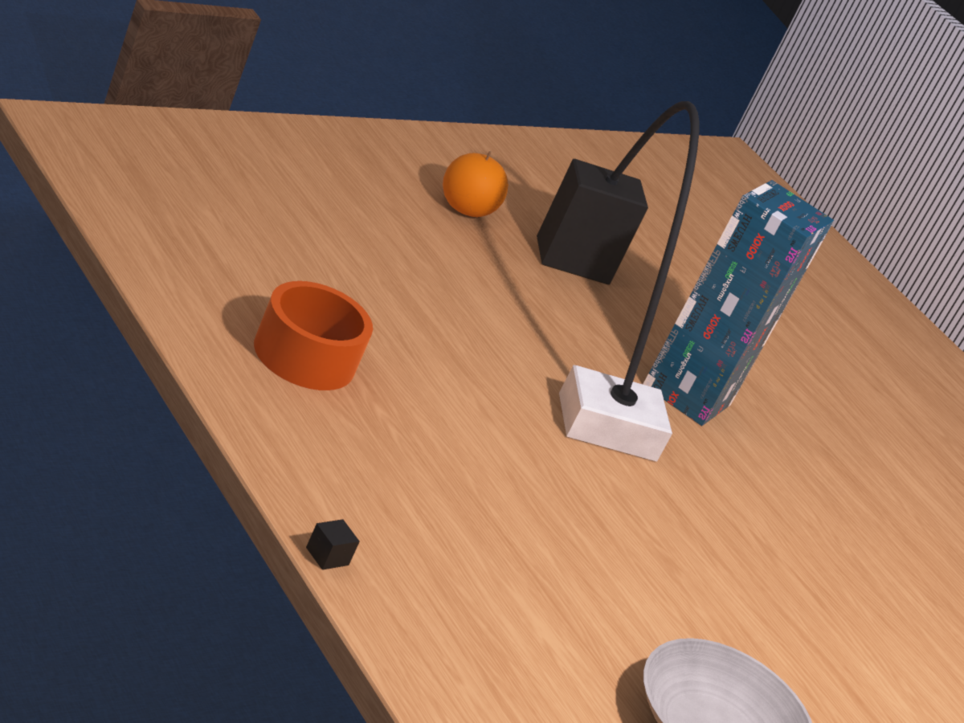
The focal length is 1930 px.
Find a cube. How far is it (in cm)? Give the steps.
Position in the image: (332, 544)
Edge pixels: (317, 523), (347, 565)
Size in the image = sqrt((347 - 317)**2 + (565 - 523)**2) = 52 px
True size ~ 4.1 cm
Depth = focal length * true size / size in the image = 1930 * 4.1 / 52 = 152.2 cm
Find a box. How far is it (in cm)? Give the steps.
Position in the image: (737, 300)
Edge pixels: (676, 407), (795, 195)
Size in the image = sqrt((795 - 676)**2 + (407 - 195)**2) = 243 px
True size ~ 23.1 cm
Depth = focal length * true size / size in the image = 1930 * 23.1 / 243 = 183.5 cm
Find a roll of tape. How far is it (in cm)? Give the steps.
Position in the image: (306, 349)
Edge pixels: (263, 316), (362, 355)
Size in the image = sqrt((362 - 263)**2 + (355 - 316)**2) = 106 px
True size ~ 9.0 cm
Depth = focal length * true size / size in the image = 1930 * 9.0 / 106 = 163.9 cm
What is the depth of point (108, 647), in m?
2.548
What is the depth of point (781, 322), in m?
2.079
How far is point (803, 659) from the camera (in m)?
1.597
